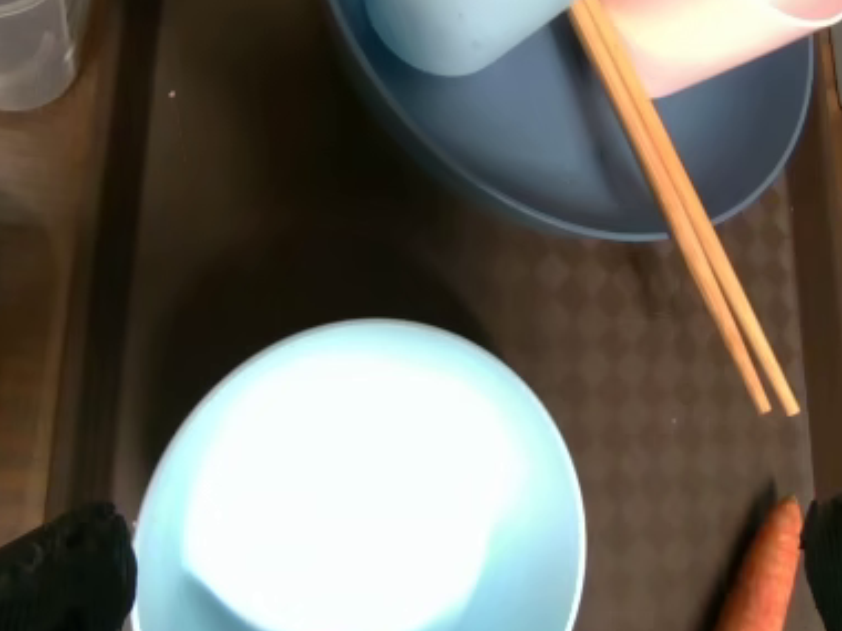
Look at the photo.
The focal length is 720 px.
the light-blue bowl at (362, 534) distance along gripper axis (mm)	96
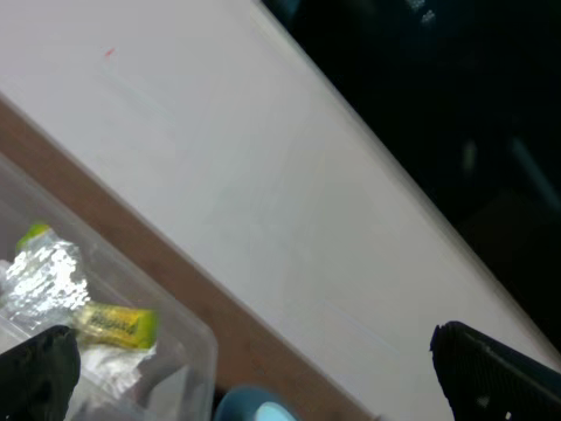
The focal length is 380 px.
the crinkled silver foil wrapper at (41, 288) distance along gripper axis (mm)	186
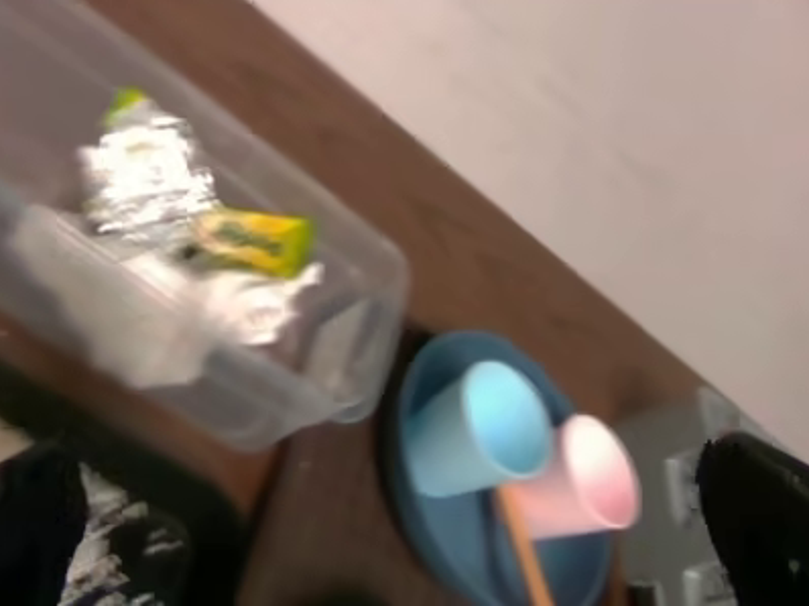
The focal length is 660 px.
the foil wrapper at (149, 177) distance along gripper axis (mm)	286
